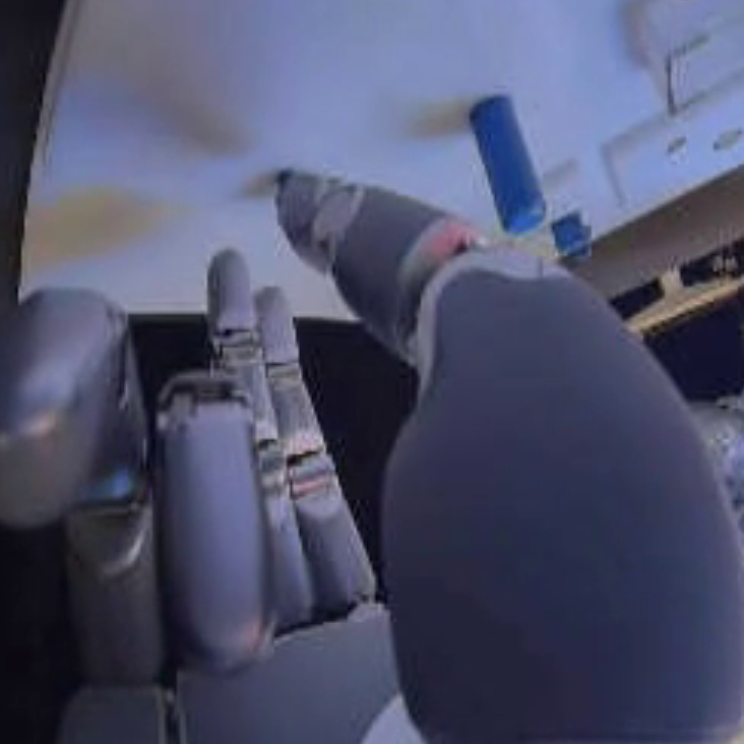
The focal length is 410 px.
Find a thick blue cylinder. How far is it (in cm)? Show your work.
Position in the image: (516, 187)
Endpoints: (488, 98), (528, 229)
Size in pixels = sqrt((528 - 488)^2 + (229 - 98)^2) = 137 px
True size: about 4.0 cm
Distance from the camera = focal length * true size / size in pixels = 410 * 4.0 / 137 = 12.0 cm
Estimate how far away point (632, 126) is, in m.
0.173
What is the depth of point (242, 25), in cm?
8.2
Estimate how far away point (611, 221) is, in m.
0.294
